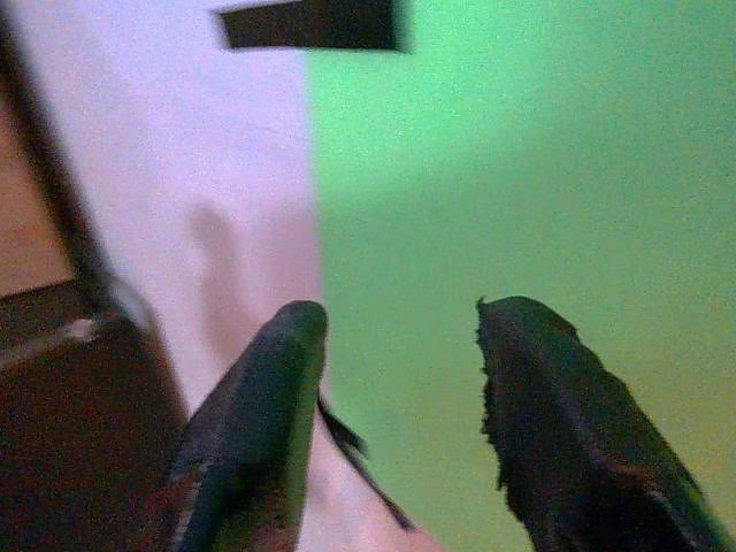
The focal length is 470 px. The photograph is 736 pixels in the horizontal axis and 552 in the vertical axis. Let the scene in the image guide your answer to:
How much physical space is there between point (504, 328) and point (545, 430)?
0.76 inches

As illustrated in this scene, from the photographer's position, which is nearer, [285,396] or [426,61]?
[285,396]

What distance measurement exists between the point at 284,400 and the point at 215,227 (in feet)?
0.818

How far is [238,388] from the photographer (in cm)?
6.6

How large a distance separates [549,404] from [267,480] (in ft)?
0.137

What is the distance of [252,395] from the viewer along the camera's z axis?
0.213 feet

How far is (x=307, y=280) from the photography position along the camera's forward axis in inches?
9.40

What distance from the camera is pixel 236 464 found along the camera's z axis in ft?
0.189

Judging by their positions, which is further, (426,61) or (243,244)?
(243,244)

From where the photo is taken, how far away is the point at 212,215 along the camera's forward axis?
0.293 metres

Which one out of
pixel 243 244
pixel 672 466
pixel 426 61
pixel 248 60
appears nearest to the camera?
pixel 672 466

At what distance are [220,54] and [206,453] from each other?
0.201 metres

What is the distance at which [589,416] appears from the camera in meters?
0.064

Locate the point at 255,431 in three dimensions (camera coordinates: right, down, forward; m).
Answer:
(-0.015, 0.021, 0.061)

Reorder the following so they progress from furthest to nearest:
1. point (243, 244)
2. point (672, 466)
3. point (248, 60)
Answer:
1. point (243, 244)
2. point (248, 60)
3. point (672, 466)

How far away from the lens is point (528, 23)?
11.0 centimetres

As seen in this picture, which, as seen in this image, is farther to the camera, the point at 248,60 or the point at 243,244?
the point at 243,244

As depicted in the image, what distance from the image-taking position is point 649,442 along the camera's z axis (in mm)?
61

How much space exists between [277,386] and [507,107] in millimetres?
95

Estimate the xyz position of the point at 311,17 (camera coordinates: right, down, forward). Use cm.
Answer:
(-2.0, -8.8, 16.2)

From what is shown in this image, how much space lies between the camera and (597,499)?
0.060 metres

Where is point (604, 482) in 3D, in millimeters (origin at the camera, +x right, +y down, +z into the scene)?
(30, 27, 59)

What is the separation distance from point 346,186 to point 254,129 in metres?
0.062
